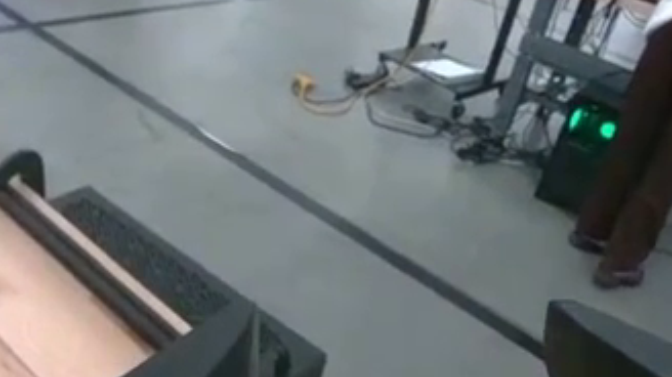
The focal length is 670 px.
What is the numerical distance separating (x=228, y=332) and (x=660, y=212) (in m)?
2.360

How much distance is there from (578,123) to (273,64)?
154.4 cm

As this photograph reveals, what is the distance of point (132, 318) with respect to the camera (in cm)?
62.3

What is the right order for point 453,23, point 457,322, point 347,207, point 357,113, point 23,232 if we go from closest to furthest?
point 23,232
point 457,322
point 347,207
point 357,113
point 453,23

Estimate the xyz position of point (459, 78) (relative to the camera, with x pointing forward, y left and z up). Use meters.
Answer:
(3.333, -0.618, 0.544)

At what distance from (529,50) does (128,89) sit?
1716 mm

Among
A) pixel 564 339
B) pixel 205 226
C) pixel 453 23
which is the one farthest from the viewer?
pixel 453 23

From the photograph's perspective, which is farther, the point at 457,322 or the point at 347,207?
the point at 347,207

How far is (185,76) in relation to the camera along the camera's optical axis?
3.093 metres

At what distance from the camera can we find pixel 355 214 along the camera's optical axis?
94.59 inches

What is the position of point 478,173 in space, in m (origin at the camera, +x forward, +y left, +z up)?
(2.843, -0.608, 0.064)

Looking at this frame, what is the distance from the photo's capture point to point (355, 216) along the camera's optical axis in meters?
2.389

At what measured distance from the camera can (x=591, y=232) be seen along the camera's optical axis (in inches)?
96.23

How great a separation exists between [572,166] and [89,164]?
184.1cm

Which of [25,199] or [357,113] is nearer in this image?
[25,199]

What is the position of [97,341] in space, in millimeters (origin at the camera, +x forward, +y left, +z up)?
(603, 218, -140)

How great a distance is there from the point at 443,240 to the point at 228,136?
0.971 metres

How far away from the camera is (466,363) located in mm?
1867

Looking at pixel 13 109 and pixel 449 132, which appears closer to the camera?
pixel 13 109

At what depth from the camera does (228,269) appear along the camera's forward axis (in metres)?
2.018

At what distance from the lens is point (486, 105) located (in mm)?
3377

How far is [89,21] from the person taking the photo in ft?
11.247

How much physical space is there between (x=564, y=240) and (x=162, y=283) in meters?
1.870
